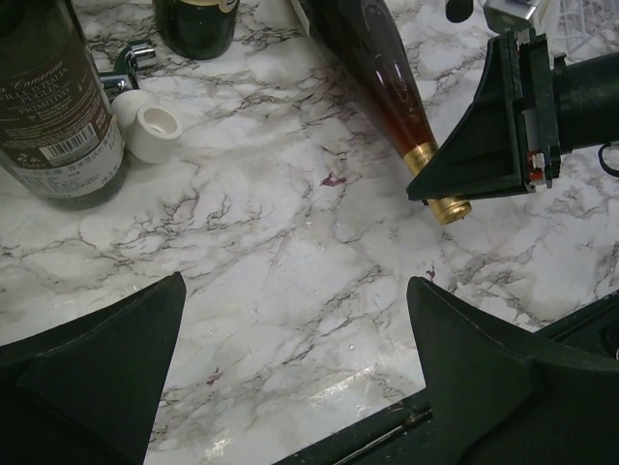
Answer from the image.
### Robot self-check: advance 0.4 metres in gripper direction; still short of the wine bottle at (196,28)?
No

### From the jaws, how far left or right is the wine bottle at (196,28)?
Left by 3.6 inches

